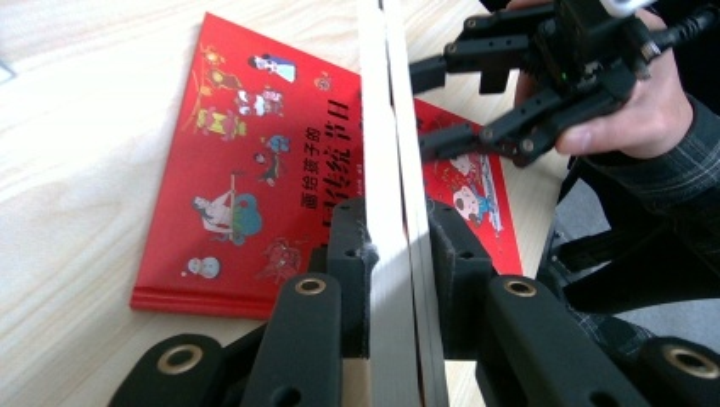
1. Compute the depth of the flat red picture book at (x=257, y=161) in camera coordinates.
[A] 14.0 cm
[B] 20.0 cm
B
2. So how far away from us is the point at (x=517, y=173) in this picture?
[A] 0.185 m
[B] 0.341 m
B
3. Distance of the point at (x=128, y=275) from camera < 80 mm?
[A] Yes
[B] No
B
